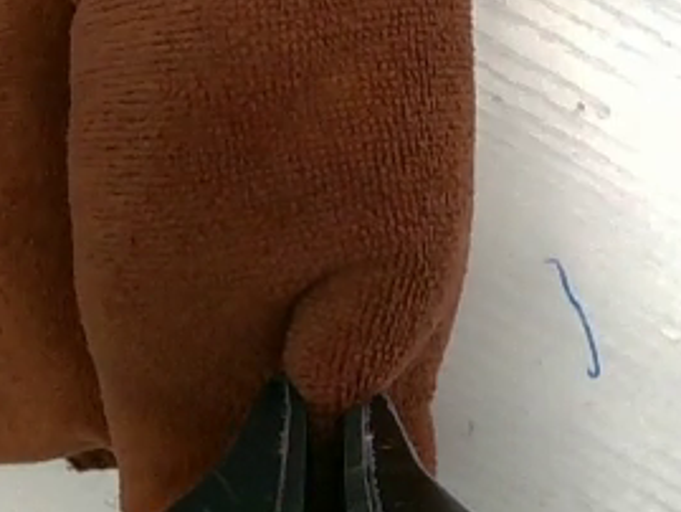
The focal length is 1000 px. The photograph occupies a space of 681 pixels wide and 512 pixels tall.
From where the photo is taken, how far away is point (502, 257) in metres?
0.187

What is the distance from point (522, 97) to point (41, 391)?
0.103 m

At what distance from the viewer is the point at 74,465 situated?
0.194m

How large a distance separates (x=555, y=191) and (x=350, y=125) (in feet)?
0.206

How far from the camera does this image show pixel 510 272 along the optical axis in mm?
187

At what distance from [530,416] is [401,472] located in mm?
88

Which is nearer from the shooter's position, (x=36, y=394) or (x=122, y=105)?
(x=122, y=105)

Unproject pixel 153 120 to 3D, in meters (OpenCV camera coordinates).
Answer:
(-0.026, -0.019, 0.139)

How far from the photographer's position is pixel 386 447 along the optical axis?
0.374 feet

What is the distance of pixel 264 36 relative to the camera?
13.6 centimetres

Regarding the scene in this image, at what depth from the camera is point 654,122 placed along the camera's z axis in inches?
7.20

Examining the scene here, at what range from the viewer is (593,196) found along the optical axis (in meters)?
0.185

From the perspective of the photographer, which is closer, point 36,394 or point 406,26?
point 406,26

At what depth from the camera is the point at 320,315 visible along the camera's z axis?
0.444 ft

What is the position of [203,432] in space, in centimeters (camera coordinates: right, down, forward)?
(-2.0, 2.6, 14.5)

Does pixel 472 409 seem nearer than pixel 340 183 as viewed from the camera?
No

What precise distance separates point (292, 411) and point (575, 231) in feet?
0.262

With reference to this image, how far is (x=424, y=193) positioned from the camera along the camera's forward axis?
137 mm

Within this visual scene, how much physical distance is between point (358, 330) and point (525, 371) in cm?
6.4

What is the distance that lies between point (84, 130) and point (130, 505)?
0.058 m

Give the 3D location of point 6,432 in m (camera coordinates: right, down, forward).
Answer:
(-0.062, 0.033, 0.182)
